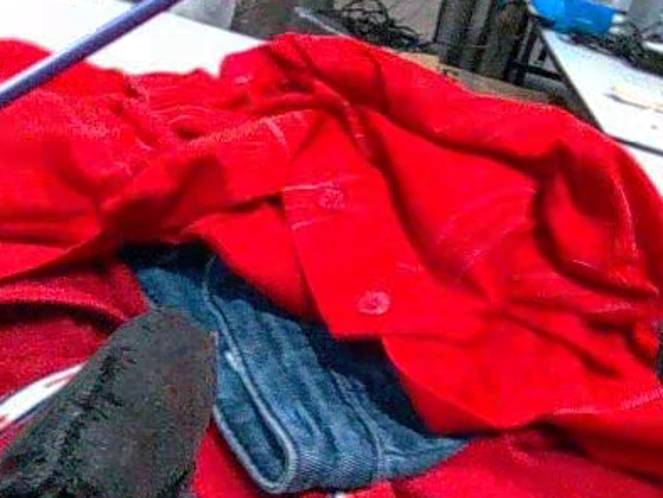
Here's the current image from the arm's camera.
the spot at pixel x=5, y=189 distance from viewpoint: 251 millimeters.
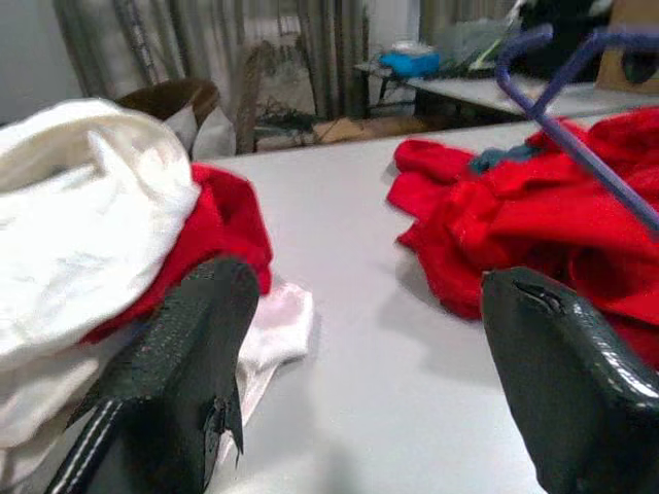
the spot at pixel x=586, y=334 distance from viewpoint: 67 millimeters.
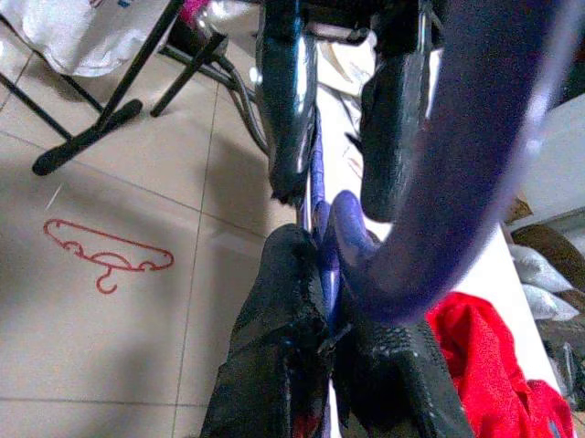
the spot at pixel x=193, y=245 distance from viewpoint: 1095 millimeters.
